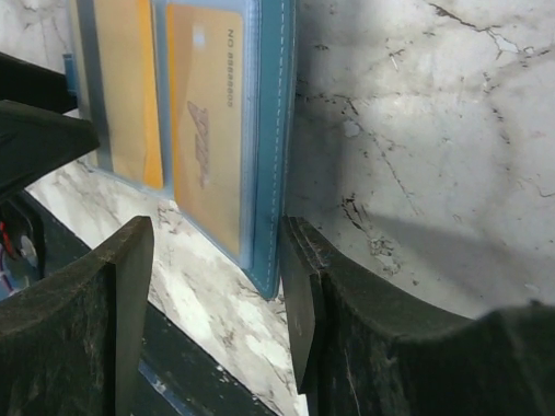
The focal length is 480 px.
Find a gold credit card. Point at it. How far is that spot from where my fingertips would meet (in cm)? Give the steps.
Where the fingertips would meet: at (217, 226), depth ≈ 14.9 cm
Gold credit card: at (205, 30), depth ≈ 15.1 cm
Ahead = object depth − fingertip depth = 15.1 − 14.9 = 0.2 cm
Right of the fingertips ≈ -0.4 cm
Down from the fingertips ≈ -6.2 cm
Straight-line distance = √(ahead² + right² + down²) = √(0.2² + (-0.4)² + (-6.2)²) = 6.2 cm
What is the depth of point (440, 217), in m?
0.137
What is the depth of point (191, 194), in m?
0.186
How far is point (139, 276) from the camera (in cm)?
12.6
